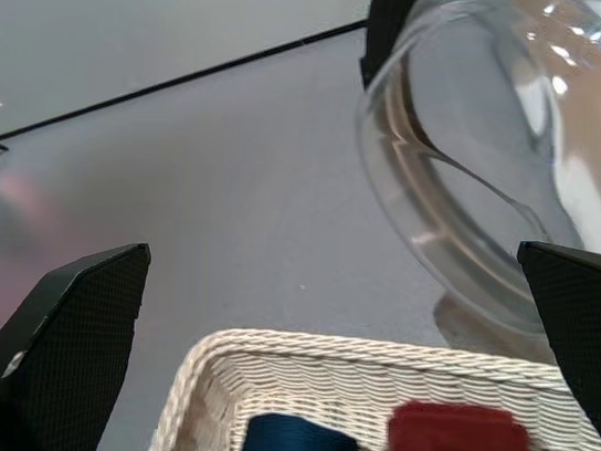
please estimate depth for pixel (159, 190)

about 1375mm

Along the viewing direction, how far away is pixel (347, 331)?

about 778mm

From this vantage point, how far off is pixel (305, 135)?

about 1280mm

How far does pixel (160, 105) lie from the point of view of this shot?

about 1863mm

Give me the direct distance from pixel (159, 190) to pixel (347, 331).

about 854mm

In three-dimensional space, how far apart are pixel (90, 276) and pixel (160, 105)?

about 1942mm

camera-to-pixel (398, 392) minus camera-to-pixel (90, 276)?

about 220mm

